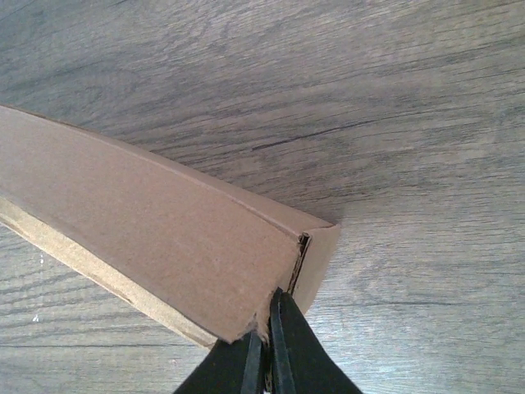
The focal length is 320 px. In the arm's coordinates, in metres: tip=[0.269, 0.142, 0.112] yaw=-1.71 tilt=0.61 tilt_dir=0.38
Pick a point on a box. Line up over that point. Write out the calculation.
Box: at (192, 248)
Going straight down, the gripper lands at: (320, 270)
Error right in the picture ≈ -0.020 m
Error up in the picture ≈ 0.019 m
Picture right, in the arm's axes = (cos(yaw), sin(yaw)) = (cos(-1.71), sin(-1.71)) = (-0.139, -0.990)
Picture up, in the arm's axes = (-sin(yaw), cos(yaw)) = (0.990, -0.139)
Move = error right * picture right + error up * picture up = -0.020 * (-0.139, -0.990) + 0.019 * (0.990, -0.139) = (0.022, 0.017) m
Target = tip + move = (0.269, 0.142) + (0.022, 0.017) = (0.291, 0.159) m
Length of the move = sqrt(0.022^2 + 0.017^2) = 0.028 m
Already lined up (within 0.02 m)? 0.028 >= 0.02, so no
